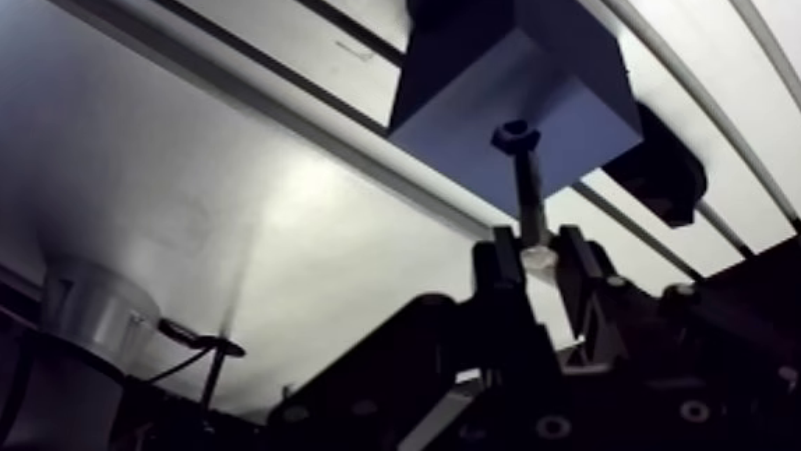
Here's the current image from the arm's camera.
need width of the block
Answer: ~11.1 cm.
